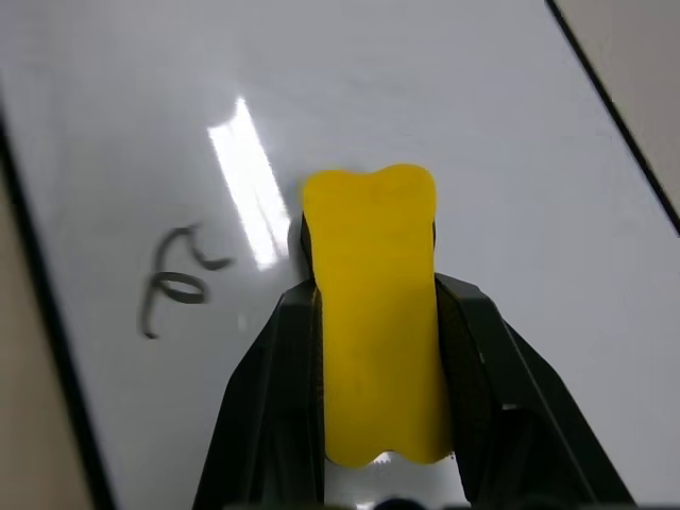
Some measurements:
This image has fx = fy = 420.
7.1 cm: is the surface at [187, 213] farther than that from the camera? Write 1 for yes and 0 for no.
1
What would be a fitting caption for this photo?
Yellow block in a black gripper
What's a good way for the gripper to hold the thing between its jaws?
Squeeze it gently by its long sides
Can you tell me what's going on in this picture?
A black two-fingered gripper is holding a yellow, bone-shaped object over a shiny white surface with a dark squiggle drawn on it.
